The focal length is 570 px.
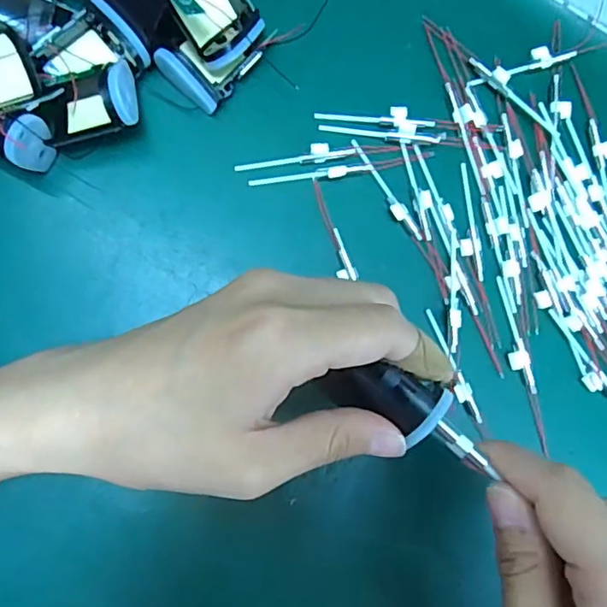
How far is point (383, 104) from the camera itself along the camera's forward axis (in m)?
0.291

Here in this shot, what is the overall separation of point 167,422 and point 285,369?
38 millimetres

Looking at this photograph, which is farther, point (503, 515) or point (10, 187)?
point (10, 187)

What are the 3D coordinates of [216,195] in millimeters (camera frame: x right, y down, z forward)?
(-42, -53, 277)

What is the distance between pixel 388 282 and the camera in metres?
0.282

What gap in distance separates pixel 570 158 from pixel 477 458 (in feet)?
0.592

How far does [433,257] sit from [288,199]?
0.253 ft

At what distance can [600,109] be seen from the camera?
334 mm

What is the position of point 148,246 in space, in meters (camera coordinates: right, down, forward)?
(-0.074, -0.027, 0.271)

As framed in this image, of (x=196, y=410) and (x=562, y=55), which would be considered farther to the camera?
(x=562, y=55)

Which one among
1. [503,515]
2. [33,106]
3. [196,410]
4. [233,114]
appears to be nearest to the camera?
[196,410]

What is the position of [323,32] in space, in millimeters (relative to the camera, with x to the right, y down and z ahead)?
(10, -139, 293)

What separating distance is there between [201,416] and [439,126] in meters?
0.199

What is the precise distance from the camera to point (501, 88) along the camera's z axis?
291 millimetres

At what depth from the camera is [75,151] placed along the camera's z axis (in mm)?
274

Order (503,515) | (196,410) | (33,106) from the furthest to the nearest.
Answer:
(33,106) > (503,515) > (196,410)

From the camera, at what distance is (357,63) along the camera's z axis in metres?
0.294

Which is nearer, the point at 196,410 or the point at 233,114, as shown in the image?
the point at 196,410

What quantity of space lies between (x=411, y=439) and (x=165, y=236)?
151 mm

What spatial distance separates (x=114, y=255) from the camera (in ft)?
0.881

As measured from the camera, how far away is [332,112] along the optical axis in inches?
11.36

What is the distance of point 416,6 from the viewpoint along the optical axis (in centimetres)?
29.9

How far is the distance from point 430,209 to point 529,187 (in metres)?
0.055
